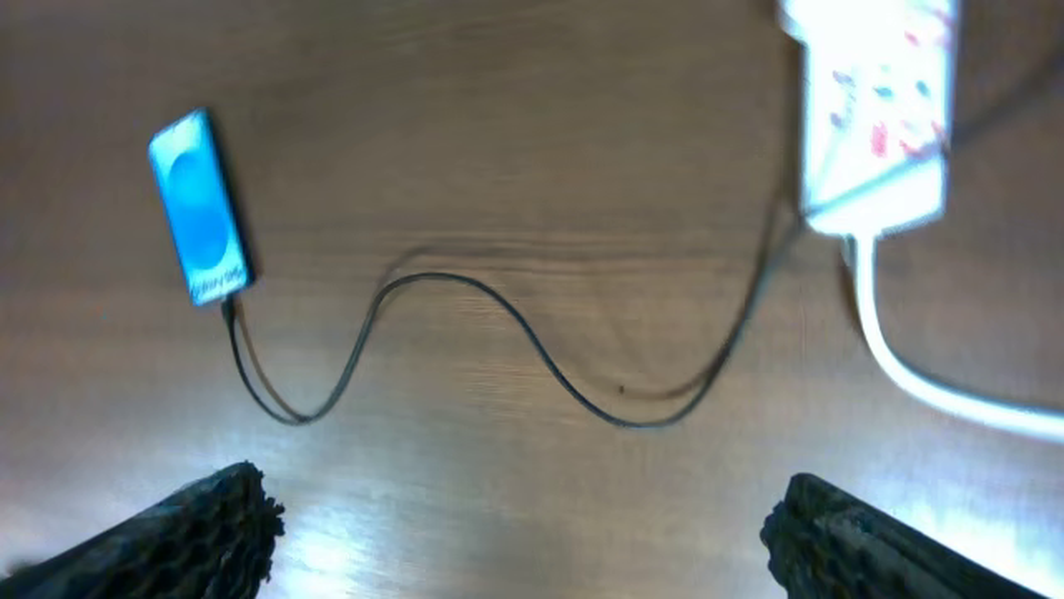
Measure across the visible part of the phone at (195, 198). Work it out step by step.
True span ≈ 16.1 cm
Opposite edges: (174, 122), (222, 297)
Span in pixels = √((222 − 174)² + (297 − 122)²) = 181 px
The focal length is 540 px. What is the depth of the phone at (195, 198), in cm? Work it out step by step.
Distance from the camera = focal length × true span / span in pixels = 540 × 16.1 / 181 = 48.0 cm
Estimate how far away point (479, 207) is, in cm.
39.1
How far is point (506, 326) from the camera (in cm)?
39.1
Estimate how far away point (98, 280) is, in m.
0.537
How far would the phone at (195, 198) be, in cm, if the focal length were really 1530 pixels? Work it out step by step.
Distance from the camera = focal length × true span / span in pixels = 1530 × 16.1 / 181 = 136.1 cm
